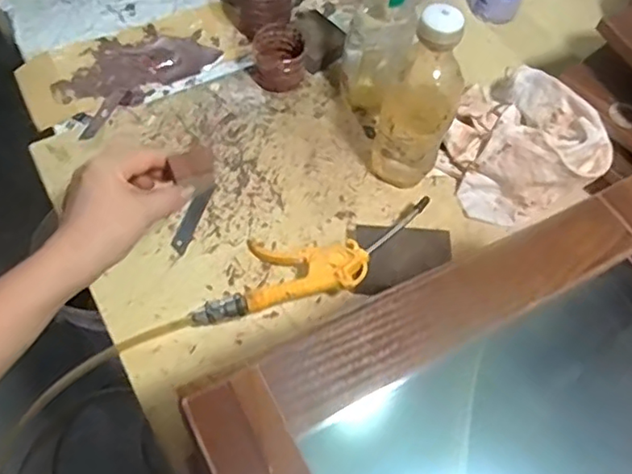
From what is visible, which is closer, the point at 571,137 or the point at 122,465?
the point at 571,137

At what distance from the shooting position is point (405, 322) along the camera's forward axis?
350 millimetres

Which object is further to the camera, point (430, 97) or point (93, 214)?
point (430, 97)

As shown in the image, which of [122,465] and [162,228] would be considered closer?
[162,228]

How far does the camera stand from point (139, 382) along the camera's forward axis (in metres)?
0.553

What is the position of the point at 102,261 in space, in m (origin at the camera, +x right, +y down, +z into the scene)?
(-0.158, 0.018, 0.438)

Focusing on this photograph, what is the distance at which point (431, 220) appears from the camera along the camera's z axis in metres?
0.661

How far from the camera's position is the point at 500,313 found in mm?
356

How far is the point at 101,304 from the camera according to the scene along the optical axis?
59.0 cm

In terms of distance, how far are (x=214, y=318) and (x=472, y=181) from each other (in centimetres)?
32.8

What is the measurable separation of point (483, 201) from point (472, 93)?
0.143 m

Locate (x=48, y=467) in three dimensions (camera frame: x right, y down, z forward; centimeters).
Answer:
(-60.8, 52.5, 134.3)

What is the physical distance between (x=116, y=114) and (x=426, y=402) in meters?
0.479

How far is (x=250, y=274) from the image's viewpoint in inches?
24.07

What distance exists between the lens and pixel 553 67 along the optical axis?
2.642 feet

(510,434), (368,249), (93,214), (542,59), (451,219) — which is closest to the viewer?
(93,214)

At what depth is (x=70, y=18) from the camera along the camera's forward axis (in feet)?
2.613

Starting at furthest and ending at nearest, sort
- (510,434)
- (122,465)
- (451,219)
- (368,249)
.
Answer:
(122,465), (451,219), (368,249), (510,434)

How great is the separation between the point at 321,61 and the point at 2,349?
1.682 feet

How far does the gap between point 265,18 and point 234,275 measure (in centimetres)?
34.8

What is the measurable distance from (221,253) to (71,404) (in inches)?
38.03

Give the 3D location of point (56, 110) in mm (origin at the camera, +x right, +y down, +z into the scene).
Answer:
(-311, -151, 705)

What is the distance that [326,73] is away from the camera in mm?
756
